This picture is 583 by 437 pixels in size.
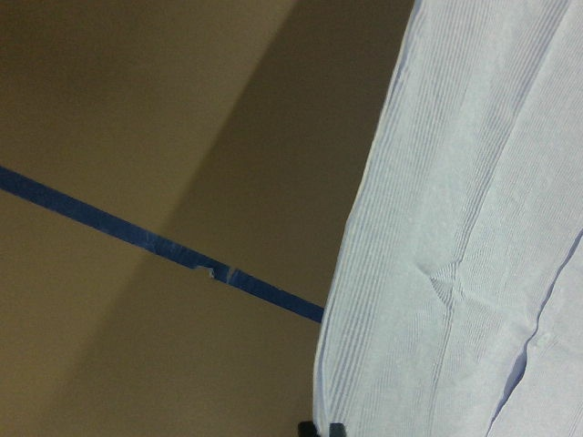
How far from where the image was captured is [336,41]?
0.766ft

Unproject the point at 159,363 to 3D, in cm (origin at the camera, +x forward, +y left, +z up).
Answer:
(24.0, 7.5, -8.1)

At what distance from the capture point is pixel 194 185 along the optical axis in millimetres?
227

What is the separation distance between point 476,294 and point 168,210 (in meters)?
0.20

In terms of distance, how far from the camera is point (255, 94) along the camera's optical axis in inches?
8.91

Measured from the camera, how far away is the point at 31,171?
199mm

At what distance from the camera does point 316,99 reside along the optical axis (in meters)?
0.24

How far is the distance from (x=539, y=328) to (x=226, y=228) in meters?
0.25

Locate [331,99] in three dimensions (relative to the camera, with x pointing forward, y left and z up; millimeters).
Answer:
(240, -22, 69)

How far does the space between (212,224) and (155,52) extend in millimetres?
91

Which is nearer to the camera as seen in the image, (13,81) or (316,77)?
(13,81)

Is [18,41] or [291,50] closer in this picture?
[18,41]

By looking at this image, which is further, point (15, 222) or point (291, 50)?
point (291, 50)

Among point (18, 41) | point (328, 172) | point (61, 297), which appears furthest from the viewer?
point (328, 172)

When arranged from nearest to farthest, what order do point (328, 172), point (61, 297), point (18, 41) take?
point (18, 41)
point (61, 297)
point (328, 172)

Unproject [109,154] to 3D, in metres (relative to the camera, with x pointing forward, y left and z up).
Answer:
(0.209, 0.090, 0.033)

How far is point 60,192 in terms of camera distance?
8.05 inches

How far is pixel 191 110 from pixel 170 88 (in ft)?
0.05

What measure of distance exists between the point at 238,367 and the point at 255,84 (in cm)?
16.5

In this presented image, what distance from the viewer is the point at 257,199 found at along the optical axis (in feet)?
0.79

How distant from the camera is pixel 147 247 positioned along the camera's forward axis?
0.23 m

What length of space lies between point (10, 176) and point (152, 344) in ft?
0.37

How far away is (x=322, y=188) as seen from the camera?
0.25m
